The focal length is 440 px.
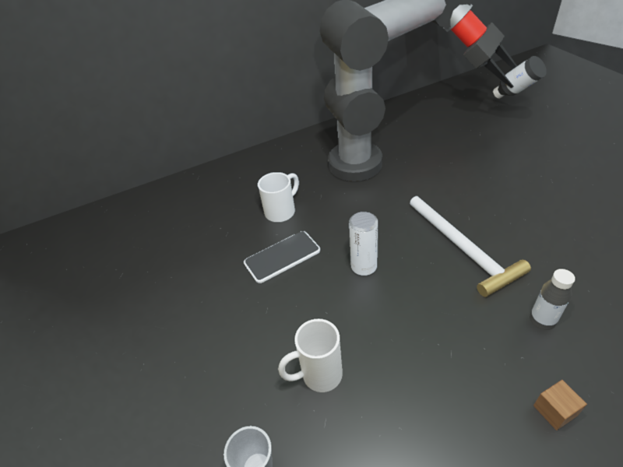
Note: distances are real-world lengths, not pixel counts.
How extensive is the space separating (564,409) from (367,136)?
68.8 cm

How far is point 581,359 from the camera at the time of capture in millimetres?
733

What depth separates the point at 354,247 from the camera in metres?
0.845

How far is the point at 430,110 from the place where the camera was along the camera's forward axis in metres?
1.316

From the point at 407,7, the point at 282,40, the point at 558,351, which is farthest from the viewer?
the point at 282,40

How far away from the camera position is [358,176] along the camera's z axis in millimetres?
1097

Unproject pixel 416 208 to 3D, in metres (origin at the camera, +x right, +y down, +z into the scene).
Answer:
(0.238, -0.058, 1.005)

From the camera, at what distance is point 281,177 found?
1024 millimetres

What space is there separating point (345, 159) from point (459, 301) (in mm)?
459

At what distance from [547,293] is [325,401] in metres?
0.405

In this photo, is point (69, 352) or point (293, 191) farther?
point (293, 191)

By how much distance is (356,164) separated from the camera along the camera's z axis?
1104 mm

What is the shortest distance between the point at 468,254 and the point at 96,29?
0.900 meters

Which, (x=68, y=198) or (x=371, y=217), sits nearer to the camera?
(x=371, y=217)

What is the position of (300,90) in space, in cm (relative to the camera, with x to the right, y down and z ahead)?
(-3.1, -39.7, 122.5)

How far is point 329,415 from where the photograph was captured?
0.706 meters

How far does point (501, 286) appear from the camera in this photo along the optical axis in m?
0.831

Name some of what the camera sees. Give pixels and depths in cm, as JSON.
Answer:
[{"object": "mug", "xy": [316, 345], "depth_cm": 75.0}, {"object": "bottle", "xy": [522, 77], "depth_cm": 111.7}]
